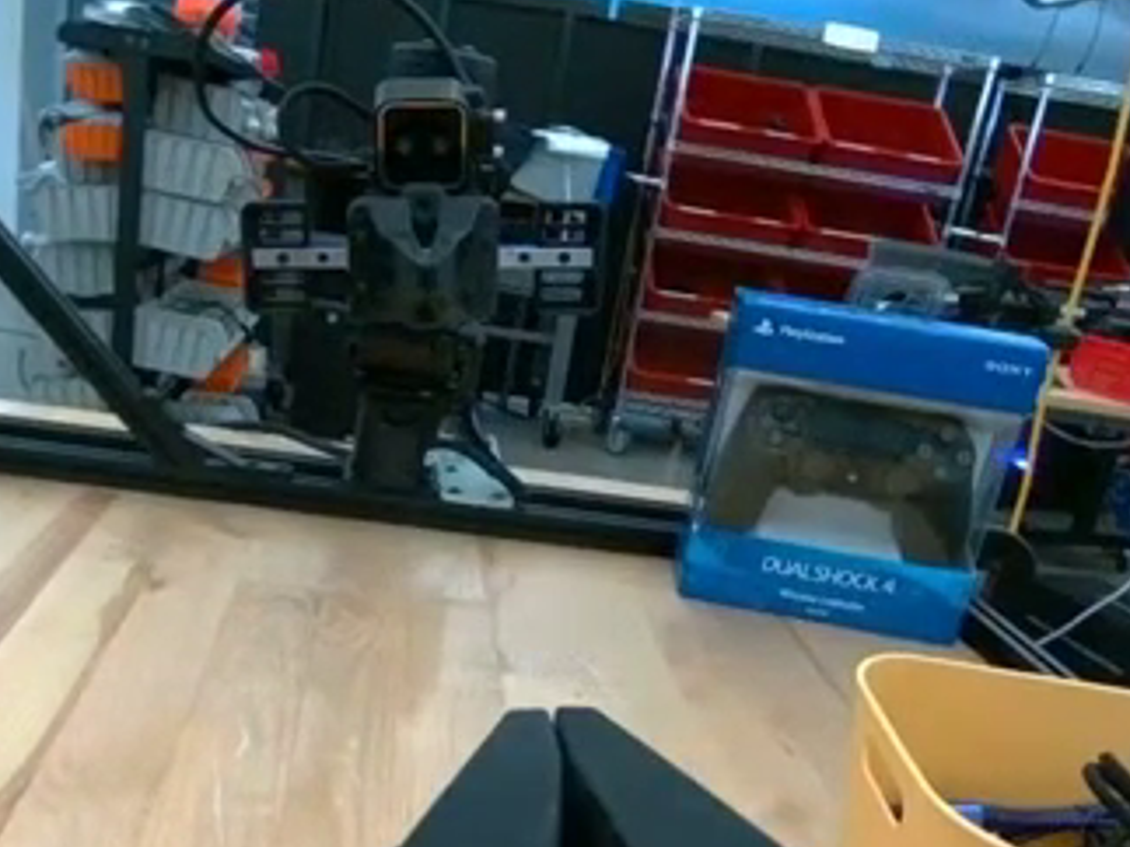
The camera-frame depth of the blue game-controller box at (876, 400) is 64.7 centimeters.
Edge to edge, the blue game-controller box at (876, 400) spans 17.0 centimeters.
